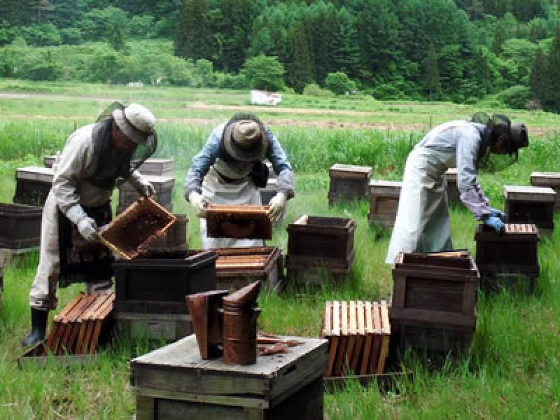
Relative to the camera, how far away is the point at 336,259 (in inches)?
246

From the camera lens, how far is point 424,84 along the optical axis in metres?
18.7

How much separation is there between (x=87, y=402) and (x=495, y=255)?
3.29m

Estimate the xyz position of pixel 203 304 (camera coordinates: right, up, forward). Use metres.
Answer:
(-0.31, -0.38, 3.27)

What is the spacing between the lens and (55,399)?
4301 mm

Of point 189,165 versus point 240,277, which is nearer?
point 240,277

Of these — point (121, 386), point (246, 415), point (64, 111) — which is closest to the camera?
point (246, 415)

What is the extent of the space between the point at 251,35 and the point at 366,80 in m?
2.84

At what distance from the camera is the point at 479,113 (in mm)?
6148

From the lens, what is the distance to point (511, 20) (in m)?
19.7

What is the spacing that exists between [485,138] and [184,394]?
3.63m

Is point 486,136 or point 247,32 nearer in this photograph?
point 486,136

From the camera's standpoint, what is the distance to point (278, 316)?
5.52 meters

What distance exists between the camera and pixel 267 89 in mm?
18453

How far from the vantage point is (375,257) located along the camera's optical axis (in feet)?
24.5

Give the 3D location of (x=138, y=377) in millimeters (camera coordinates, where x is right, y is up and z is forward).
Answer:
(-562, -667, 3254)

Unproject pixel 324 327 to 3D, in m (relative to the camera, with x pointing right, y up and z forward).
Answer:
(0.26, -0.67, 4.67)

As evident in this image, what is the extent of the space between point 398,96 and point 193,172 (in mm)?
12931

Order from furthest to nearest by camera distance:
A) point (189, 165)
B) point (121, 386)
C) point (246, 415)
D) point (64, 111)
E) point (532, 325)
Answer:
point (64, 111), point (189, 165), point (532, 325), point (121, 386), point (246, 415)

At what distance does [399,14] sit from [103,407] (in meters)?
17.2

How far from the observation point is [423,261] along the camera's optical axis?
5.18 metres

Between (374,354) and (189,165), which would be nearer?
(374,354)

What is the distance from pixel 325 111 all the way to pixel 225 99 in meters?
2.20
